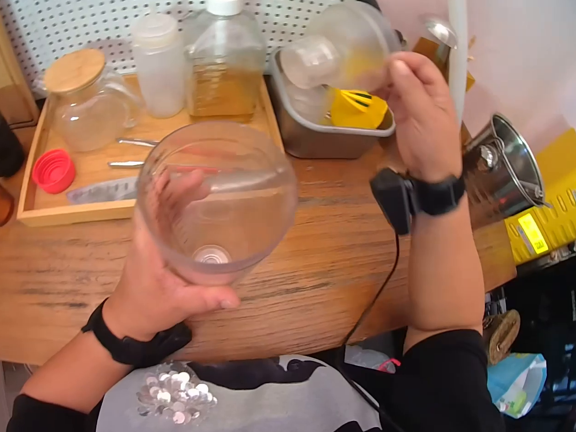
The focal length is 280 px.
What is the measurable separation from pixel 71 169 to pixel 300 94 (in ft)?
1.247

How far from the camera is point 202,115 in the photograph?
15.27 inches

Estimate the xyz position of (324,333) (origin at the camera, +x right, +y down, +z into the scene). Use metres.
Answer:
(0.053, 0.152, 0.348)

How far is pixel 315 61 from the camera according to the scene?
196 millimetres

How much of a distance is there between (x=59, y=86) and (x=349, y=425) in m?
0.457

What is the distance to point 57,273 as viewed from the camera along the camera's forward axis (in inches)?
10.55

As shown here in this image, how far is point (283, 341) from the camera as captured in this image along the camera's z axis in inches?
12.90

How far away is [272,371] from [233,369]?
3.7cm

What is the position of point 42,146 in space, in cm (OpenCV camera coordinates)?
(-36.8, -11.5, 30.1)

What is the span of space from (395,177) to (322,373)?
19.5 centimetres

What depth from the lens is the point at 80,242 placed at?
0.296m

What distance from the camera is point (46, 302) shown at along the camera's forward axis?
0.818 ft

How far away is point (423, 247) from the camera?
0.906ft

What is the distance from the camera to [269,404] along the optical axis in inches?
7.95

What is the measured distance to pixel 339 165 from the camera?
1.466ft

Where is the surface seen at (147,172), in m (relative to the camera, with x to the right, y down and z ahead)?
(-0.076, -0.025, 0.140)

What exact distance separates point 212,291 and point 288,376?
0.393 ft
